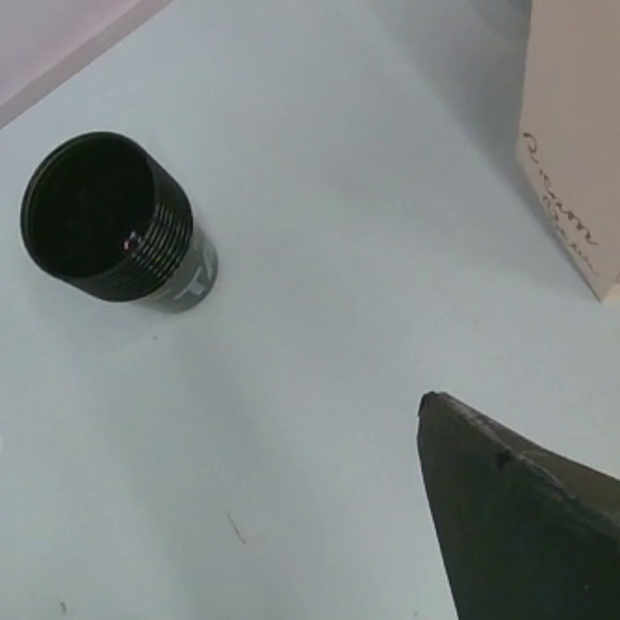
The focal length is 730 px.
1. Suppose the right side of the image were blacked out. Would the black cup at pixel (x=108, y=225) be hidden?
no
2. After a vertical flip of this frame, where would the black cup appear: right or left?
left
